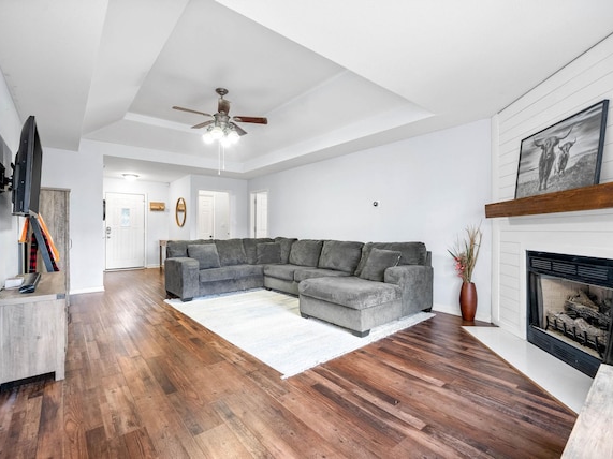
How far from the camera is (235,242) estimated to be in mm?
5736

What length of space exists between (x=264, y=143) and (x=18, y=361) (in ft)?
15.2

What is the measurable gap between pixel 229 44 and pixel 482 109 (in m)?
2.78

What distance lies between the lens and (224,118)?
12.4 ft

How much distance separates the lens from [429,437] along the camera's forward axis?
165cm

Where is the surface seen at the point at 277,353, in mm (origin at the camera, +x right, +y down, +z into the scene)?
(-256, 1093, 2716)

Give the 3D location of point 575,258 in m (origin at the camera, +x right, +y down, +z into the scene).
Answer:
(2.14, 0.23, 2.45)

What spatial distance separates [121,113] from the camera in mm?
4170

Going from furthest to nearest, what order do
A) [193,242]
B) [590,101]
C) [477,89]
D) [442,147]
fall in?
[193,242]
[442,147]
[477,89]
[590,101]

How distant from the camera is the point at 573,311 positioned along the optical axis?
259 cm

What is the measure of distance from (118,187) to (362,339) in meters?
7.86

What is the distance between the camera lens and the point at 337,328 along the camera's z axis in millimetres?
3382

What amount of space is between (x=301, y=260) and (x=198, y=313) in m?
2.06

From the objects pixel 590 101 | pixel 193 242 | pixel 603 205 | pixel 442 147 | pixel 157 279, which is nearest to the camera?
pixel 603 205

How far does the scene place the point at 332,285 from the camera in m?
3.43

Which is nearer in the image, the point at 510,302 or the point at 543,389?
the point at 543,389

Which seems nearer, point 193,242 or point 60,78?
point 60,78

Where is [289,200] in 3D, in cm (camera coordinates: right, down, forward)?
(-38, -66, 684)

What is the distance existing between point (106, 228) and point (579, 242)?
925cm

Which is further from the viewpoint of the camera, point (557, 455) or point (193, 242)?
point (193, 242)

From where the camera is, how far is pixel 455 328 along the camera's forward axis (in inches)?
134

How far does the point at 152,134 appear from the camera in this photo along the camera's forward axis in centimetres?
512

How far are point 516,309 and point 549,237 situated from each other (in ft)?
2.79
